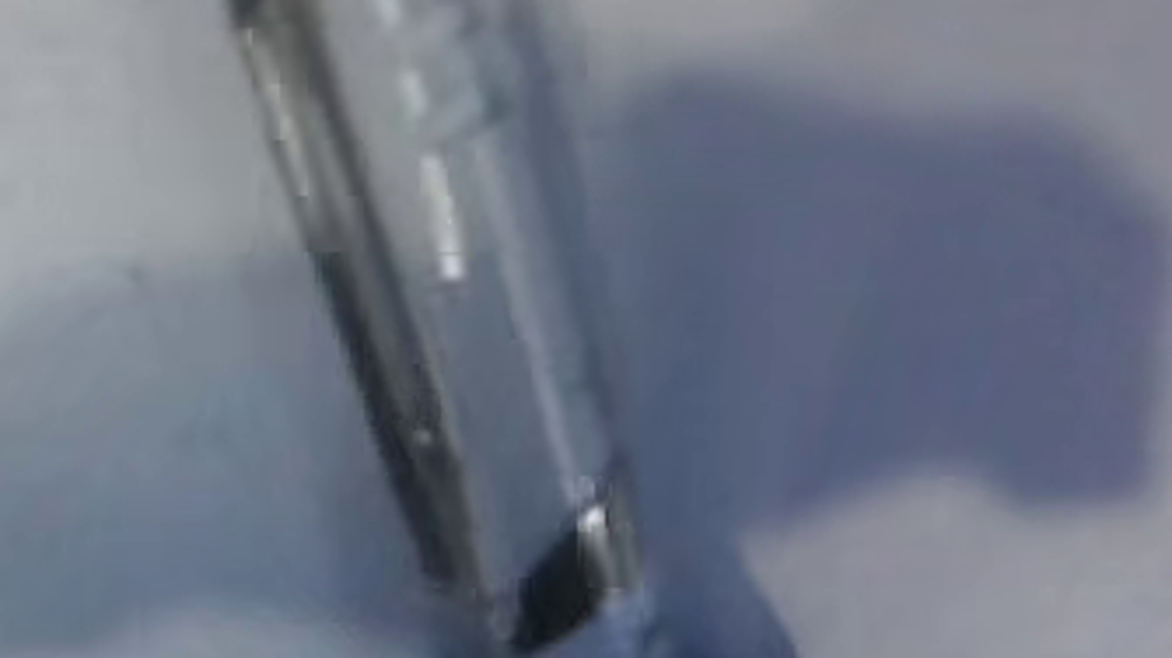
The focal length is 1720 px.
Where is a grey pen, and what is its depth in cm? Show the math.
Position in the image: (383, 15)
Endpoints: (358, 374), (583, 306)
Apparent span = sqrt((583 - 358)^2 + (374 - 306)^2) = 235 px
Actual span ≈ 1.4 cm
Distance from the camera = focal length * actual span / apparent span = 1720 * 1.4 / 235 = 10.2 cm
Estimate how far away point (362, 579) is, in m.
0.113
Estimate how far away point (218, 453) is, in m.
0.110
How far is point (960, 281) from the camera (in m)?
0.111
